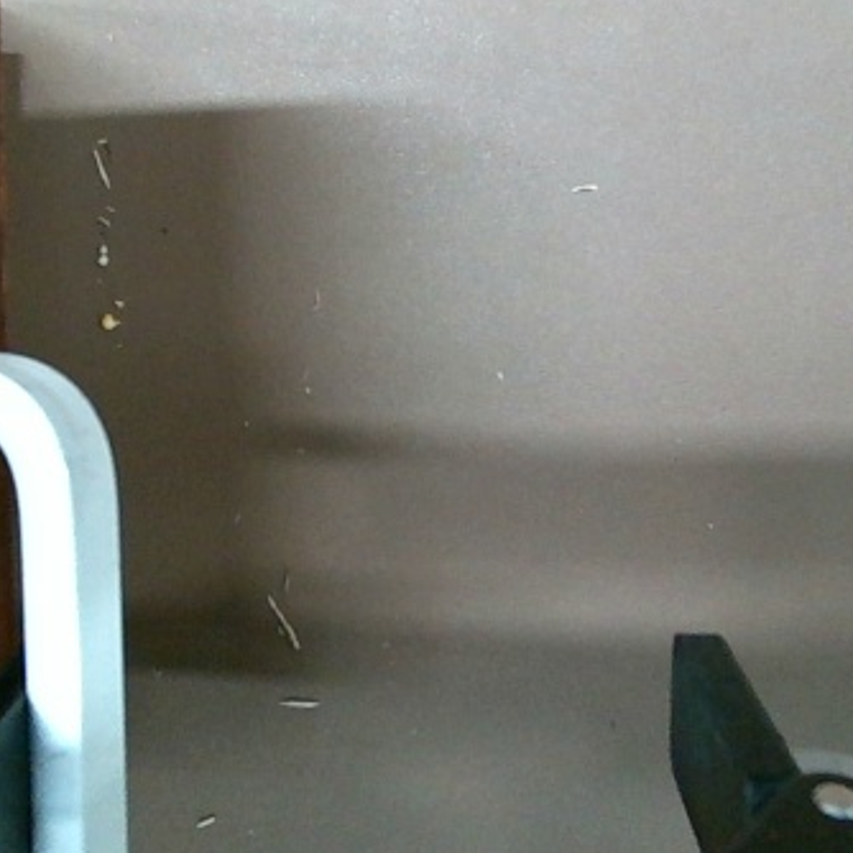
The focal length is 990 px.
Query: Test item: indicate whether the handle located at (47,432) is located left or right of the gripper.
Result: left
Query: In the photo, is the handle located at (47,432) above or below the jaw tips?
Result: above
